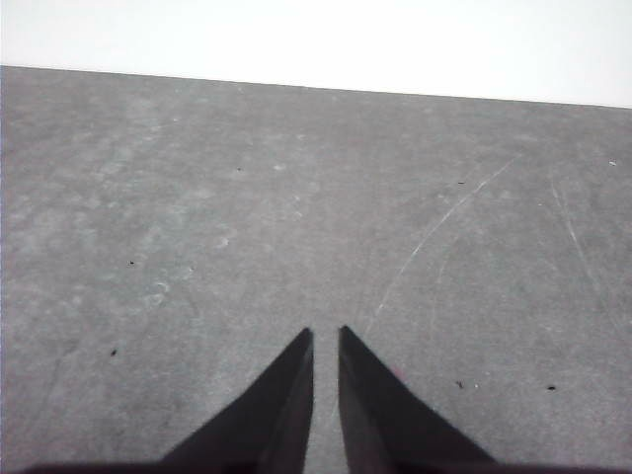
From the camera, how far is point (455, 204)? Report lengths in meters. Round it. 0.42m
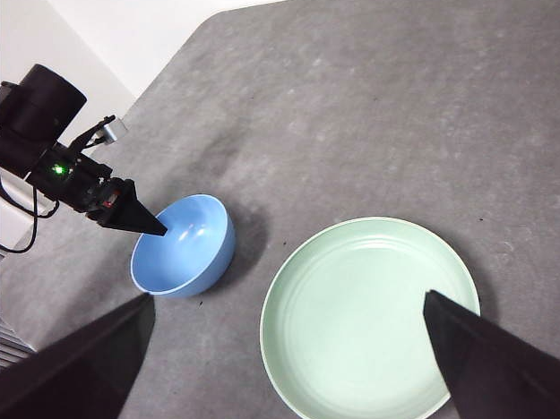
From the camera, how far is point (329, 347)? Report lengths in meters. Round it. 0.37m
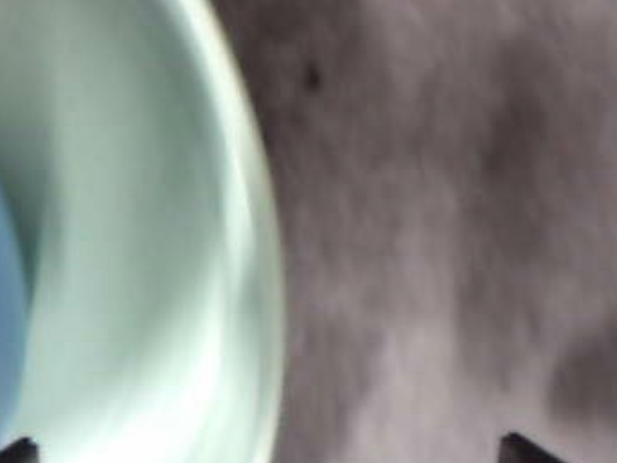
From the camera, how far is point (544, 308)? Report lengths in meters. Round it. 0.13m
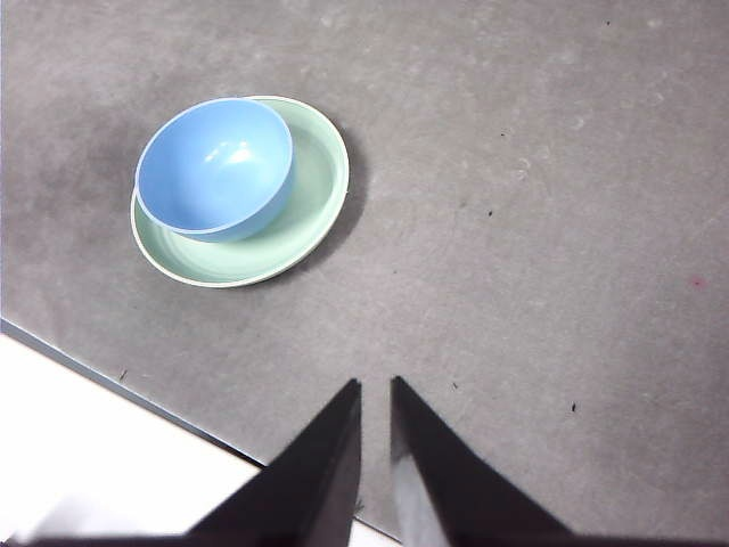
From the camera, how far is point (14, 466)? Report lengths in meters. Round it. 0.40m
